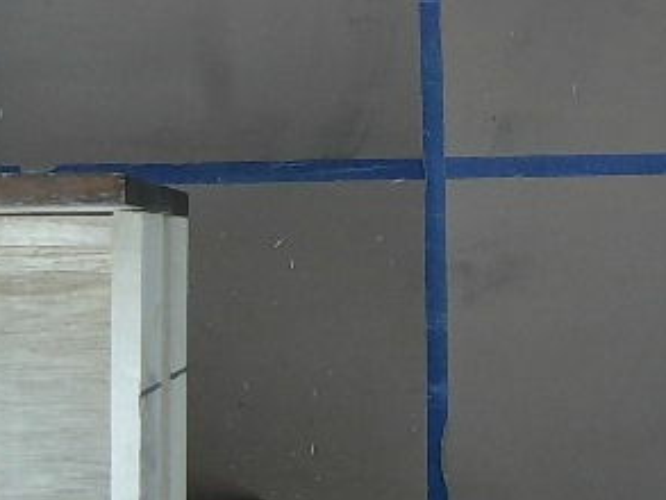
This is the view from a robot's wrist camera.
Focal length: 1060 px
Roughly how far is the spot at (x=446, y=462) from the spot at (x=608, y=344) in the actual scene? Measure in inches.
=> 3.7 in
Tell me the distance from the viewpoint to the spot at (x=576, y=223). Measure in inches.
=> 19.0 in
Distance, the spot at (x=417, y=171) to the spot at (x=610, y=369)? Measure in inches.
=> 5.1 in
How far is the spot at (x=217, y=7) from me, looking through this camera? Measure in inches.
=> 19.3 in
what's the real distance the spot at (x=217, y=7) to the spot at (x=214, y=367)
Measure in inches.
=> 6.5 in
